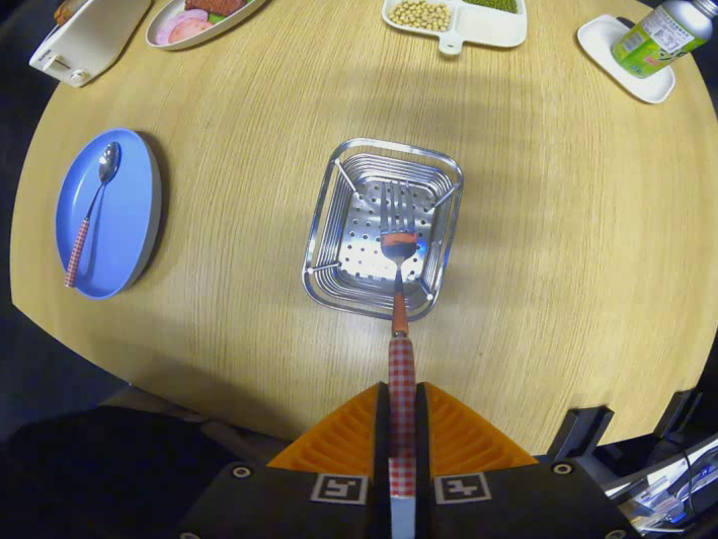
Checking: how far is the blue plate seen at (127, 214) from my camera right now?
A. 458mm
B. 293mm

B.

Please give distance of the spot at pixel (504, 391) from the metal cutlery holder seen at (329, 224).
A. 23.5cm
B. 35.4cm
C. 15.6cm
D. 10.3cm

A.

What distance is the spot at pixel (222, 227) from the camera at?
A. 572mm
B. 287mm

B.

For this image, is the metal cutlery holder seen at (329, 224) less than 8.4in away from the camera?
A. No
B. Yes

A.

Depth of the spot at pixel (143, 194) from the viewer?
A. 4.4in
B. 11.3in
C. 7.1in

B.

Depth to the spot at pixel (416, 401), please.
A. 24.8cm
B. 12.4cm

B.

